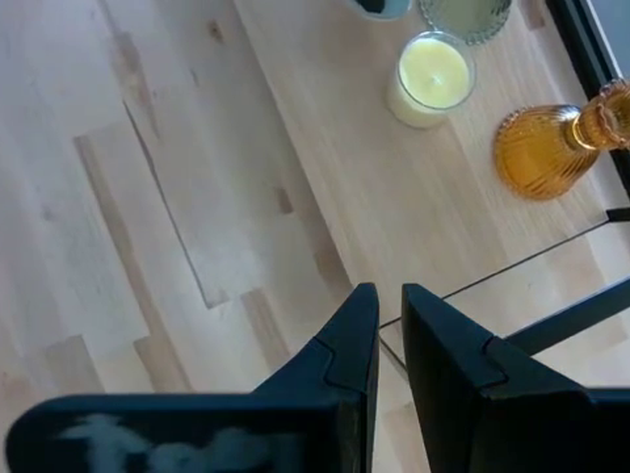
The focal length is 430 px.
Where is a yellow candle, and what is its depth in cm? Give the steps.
Position in the image: (431, 86)
Edge pixels: (394, 113), (463, 44)
Apparent size = sqrt((463 - 394)**2 + (113 - 44)**2) = 98 px
Real size ~ 6.0 cm
Depth = focal length * real size / apparent size = 430 * 6.0 / 98 = 26.3 cm
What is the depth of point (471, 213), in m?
0.301
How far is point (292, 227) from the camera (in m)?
0.329
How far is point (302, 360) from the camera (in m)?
0.067
